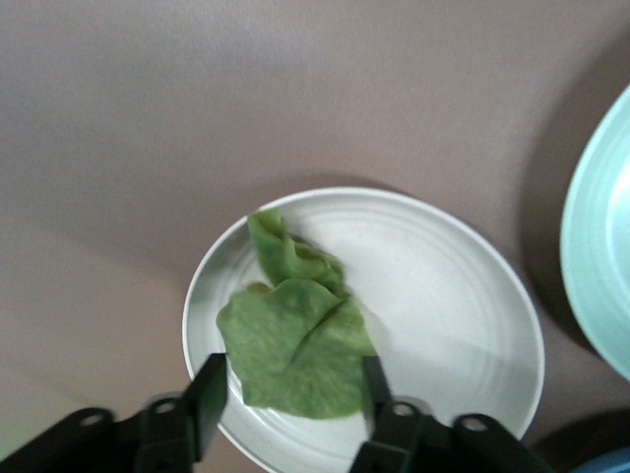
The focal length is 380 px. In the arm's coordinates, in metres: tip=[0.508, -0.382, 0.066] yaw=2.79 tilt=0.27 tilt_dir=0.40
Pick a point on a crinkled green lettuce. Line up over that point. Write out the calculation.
Crinkled green lettuce: pixel (296, 339)
Going straight down, the gripper lands at: (316, 330)
Offset right in the picture ≈ -0.012 m
Offset up in the picture ≈ -0.006 m
Picture right, in the arm's axes = (cos(yaw), sin(yaw)) = (cos(2.79), sin(2.79)) = (-0.939, 0.344)
Picture up, in the arm's axes = (-sin(yaw), cos(yaw)) = (-0.344, -0.939)
Move = offset right × picture right + offset up × picture up = -0.012 × (-0.939, 0.344) + (-0.006) × (-0.344, -0.939) = (0.013, 0.002) m
Target = tip + move = (0.508, -0.382) + (0.013, 0.002) = (0.521, -0.380) m
Distance to move = √(0.013² + 0.002²) = 0.013 m
Lined up to begin with (within 0.02 m)? 0.013 < 0.02, so yes
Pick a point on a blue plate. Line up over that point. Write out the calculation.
Blue plate: pixel (596, 217)
Going straight down, the gripper lands at: (316, 330)
Offset right in the picture ≈ 0.128 m
Offset up in the picture ≈ 0.066 m
Picture right, in the arm's axes = (cos(yaw), sin(yaw)) = (cos(2.79), sin(2.79)) = (-0.939, 0.344)
Picture up, in the arm's axes = (-sin(yaw), cos(yaw)) = (-0.344, -0.939)
Move = offset right × picture right + offset up × picture up = 0.128 × (-0.939, 0.344) + 0.066 × (-0.344, -0.939) = (-0.143, -0.018) m
Target = tip + move = (0.508, -0.382) + (-0.143, -0.018) = (0.365, -0.400) m
Distance to move = √((-0.143)² + (-0.018)²) = 0.144 m
Lined up to begin with (within 0.02 m)? 0.144 ≥ 0.02, so no
